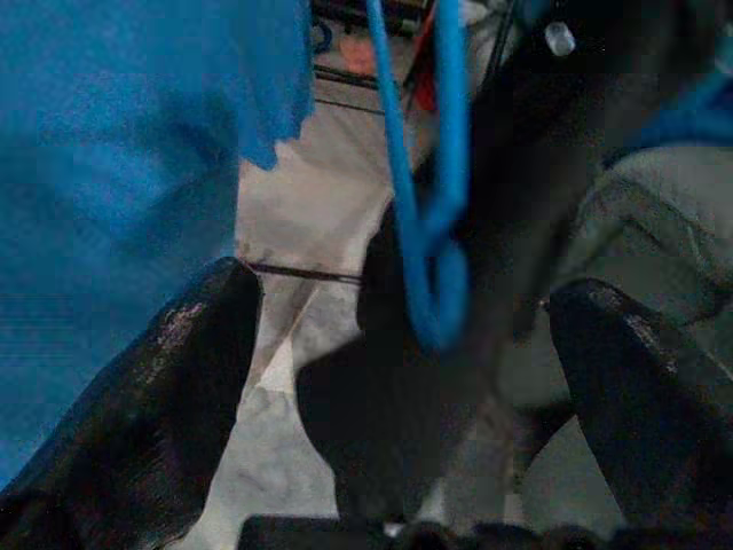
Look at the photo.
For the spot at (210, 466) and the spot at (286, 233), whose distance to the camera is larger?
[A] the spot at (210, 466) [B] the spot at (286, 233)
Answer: B
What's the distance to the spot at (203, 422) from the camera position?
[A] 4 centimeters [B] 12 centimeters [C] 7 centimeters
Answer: C
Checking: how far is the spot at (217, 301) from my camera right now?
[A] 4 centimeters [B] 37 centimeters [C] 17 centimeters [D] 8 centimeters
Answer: D
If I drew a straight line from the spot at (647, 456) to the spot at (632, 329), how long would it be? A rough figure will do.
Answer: 2 centimeters.
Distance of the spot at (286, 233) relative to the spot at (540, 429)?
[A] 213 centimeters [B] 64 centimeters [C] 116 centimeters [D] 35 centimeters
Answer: B
